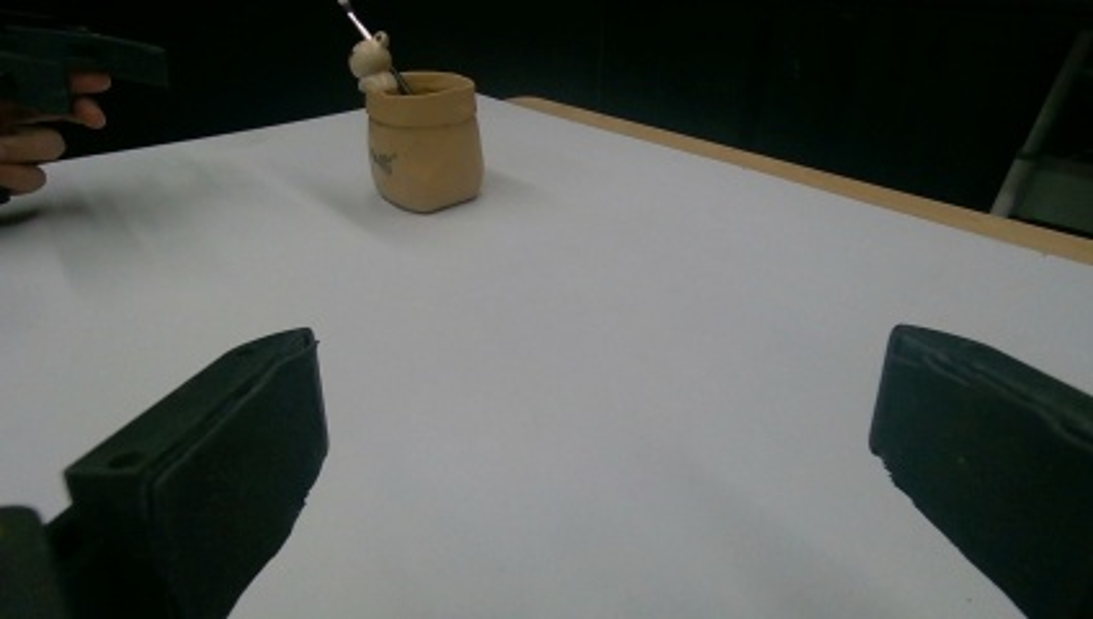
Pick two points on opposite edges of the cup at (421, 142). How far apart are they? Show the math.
Physical size ≈ 7.4 cm
Edges: (369, 149), (479, 135)
Size in pixels = √((479 − 369)² + (149 − 135)²) = 111 px
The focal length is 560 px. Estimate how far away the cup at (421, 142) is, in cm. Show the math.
Depth = focal length × physical size ÷ size in pixels = 560 × 7.4 ÷ 111 = 37.3 cm
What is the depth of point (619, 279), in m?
0.31
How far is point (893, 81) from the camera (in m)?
1.62
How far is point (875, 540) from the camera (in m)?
0.17
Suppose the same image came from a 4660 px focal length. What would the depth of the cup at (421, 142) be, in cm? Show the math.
Depth = focal length × physical size ÷ size in pixels = 4660 × 7.4 ÷ 111 = 310.7 cm
